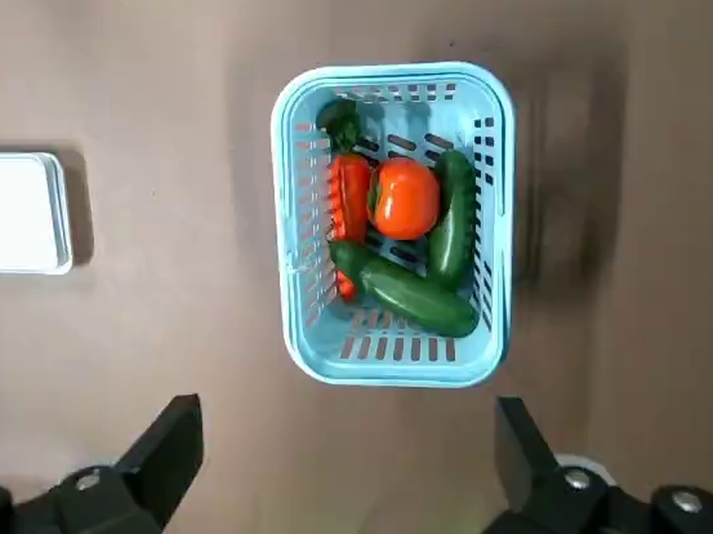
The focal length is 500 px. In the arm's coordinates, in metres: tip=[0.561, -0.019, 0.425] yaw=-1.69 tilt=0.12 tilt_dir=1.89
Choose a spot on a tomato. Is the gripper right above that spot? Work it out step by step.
Tomato: at (405, 199)
Where the gripper would land: (409, 224)
Offset right in the picture ~ -0.004 m
Offset up in the picture ~ 0.024 m
Picture right, in the arm's axes = (cos(yaw), sin(yaw)) = (cos(-1.69), sin(-1.69)) = (-0.119, -0.993)
Picture up, in the arm's axes = (-sin(yaw), cos(yaw)) = (0.993, -0.119)
Move = offset right * picture right + offset up * picture up = -0.004 * (-0.119, -0.993) + 0.024 * (0.993, -0.119) = (0.024, 0.001) m
New position = tip + move = (0.561, -0.019) + (0.024, 0.001) = (0.585, -0.018) m
Distance to move = sqrt(0.024**2 + 0.001**2) = 0.024 m
Lined up (within 0.02 m)? 0.024 >= 0.02, so no
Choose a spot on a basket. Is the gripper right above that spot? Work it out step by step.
Basket: at (422, 108)
Where the gripper would land: (409, 224)
Offset right in the picture ~ 0.009 m
Offset up in the picture ~ 0.115 m
Picture right, in the arm's axes = (cos(yaw), sin(yaw)) = (cos(-1.69), sin(-1.69)) = (-0.119, -0.993)
Picture up, in the arm's axes = (-sin(yaw), cos(yaw)) = (0.993, -0.119)
Move = offset right * picture right + offset up * picture up = 0.009 * (-0.119, -0.993) + 0.115 * (0.993, -0.119) = (0.113, -0.023) m
New position = tip + move = (0.561, -0.019) + (0.113, -0.023) = (0.674, -0.042) m
Distance to move = sqrt(0.113**2 + (-0.023)**2) = 0.115 m
Lined up (within 0.02 m)? 0.115 >= 0.02, so no
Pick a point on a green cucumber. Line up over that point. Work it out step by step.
Green cucumber: at (410, 296)
Where the gripper would land: (409, 224)
Offset right in the picture ~ 0.002 m
Offset up in the picture ~ -0.072 m
Picture right, in the arm's axes = (cos(yaw), sin(yaw)) = (cos(-1.69), sin(-1.69)) = (-0.119, -0.993)
Picture up, in the arm's axes = (-sin(yaw), cos(yaw)) = (0.993, -0.119)
Move = offset right * picture right + offset up * picture up = 0.002 * (-0.119, -0.993) + (-0.072) * (0.993, -0.119) = (-0.072, 0.007) m
New position = tip + move = (0.561, -0.019) + (-0.072, 0.007) = (0.489, -0.012) m
Distance to move = sqrt((-0.072)**2 + 0.007**2) = 0.072 m
Lined up before moving (within 0.02 m)? 0.072 >= 0.02, so no
